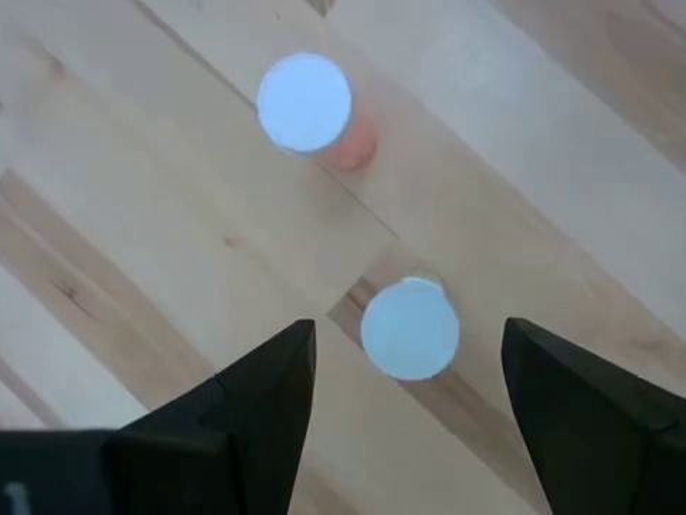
Query: Estimate the camera's range to the spot at pixel (100, 422).
Result: 22.7 centimetres
Query: depth of the spot at pixel (119, 391)
Result: 22.3 centimetres
Query: How much distance separates the camera from the spot at pixel (425, 216)?
Result: 18.5 centimetres
Query: Do you think the spot at pixel (179, 329) or the spot at pixel (426, 77) is closer to the camera?
Result: The spot at pixel (426, 77)
Query: What's the depth of the spot at pixel (646, 108) in this frame?
Result: 16.4 centimetres
